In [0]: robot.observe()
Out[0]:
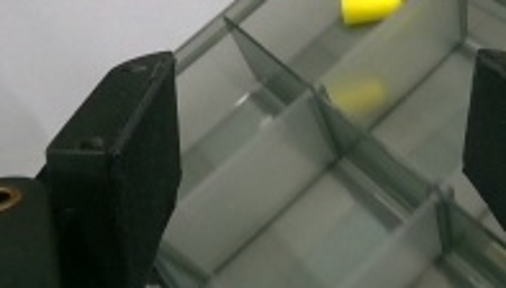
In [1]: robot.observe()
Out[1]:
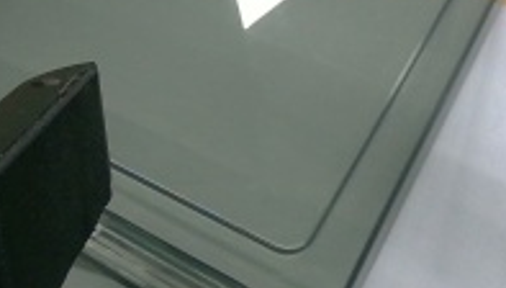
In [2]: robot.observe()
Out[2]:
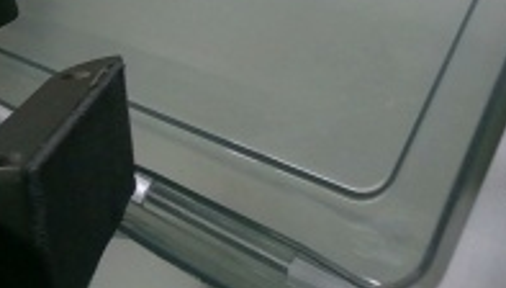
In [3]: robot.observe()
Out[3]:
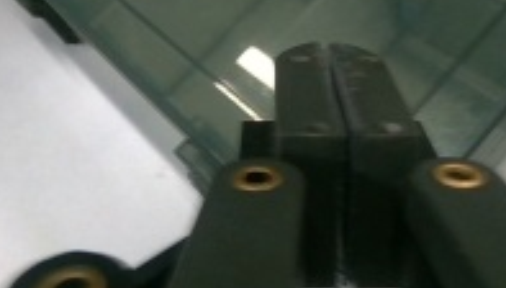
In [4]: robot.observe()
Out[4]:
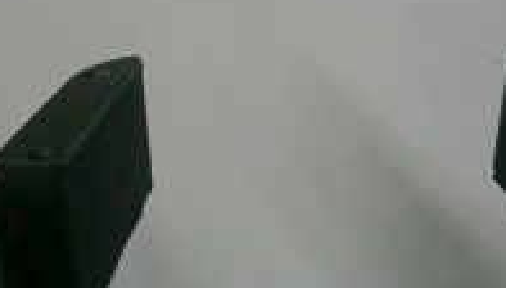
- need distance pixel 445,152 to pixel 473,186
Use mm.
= 12
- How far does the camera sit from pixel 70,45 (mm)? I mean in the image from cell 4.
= 212
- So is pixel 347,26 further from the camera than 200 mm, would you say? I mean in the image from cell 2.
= no
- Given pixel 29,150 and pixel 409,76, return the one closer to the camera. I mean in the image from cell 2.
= pixel 29,150
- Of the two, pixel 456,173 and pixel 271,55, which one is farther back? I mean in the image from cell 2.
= pixel 271,55
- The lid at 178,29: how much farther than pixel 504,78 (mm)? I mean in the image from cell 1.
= 36
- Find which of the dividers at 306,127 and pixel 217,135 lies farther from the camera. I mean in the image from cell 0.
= pixel 217,135
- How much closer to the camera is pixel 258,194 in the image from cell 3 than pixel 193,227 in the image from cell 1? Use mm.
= 77
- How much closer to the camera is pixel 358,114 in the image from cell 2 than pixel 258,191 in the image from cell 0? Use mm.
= 58
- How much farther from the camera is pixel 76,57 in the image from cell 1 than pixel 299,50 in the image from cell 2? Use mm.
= 53
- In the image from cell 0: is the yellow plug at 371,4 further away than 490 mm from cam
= no
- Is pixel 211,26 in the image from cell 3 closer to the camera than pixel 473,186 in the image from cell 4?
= no
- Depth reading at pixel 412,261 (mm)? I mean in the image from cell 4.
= 136
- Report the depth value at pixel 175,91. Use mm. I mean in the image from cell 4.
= 185
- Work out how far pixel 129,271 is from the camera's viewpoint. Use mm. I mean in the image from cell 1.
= 148
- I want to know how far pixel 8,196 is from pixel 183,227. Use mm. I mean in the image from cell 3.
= 68
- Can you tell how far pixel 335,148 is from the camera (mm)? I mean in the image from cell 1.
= 146
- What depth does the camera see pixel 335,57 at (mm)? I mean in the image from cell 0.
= 216
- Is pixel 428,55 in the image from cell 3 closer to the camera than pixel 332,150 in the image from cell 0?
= yes
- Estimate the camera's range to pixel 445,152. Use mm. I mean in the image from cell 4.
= 146
